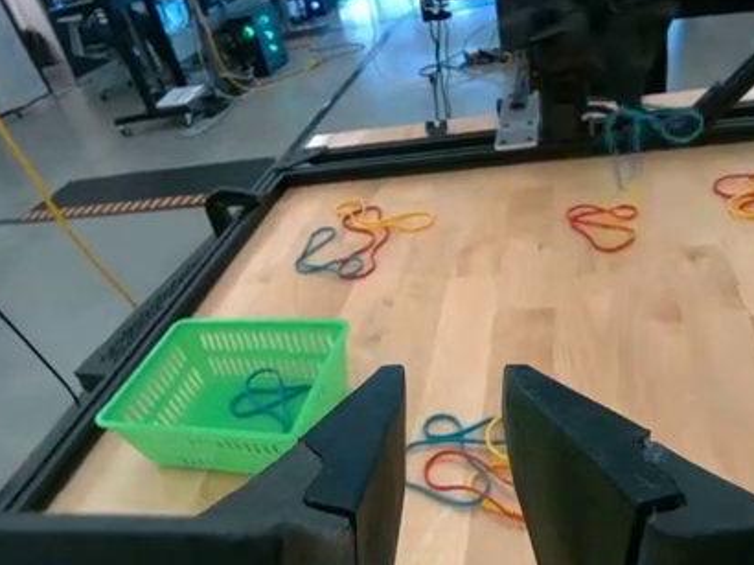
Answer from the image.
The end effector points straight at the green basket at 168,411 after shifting 0.188 metres to the left and 0.180 metres down.
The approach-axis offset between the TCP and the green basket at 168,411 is 0.299 metres.
